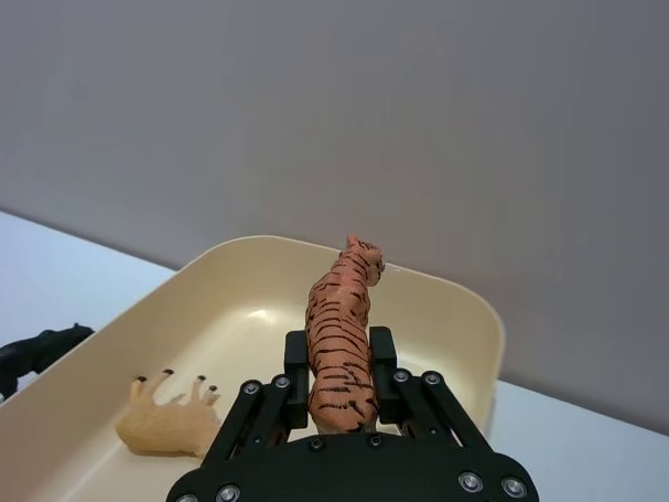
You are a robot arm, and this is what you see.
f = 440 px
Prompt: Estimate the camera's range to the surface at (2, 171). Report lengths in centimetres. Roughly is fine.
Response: Its depth is about 53 cm.

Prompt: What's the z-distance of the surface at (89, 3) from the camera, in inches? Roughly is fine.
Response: 13 in, roughly.

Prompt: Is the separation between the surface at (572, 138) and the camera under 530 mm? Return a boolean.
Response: true

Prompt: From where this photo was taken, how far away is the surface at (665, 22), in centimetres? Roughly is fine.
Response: Looks like 19 cm.

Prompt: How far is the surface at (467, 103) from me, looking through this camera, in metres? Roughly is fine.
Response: 0.25 m or so.

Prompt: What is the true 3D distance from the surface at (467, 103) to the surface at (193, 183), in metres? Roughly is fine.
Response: Roughly 0.25 m in a straight line.

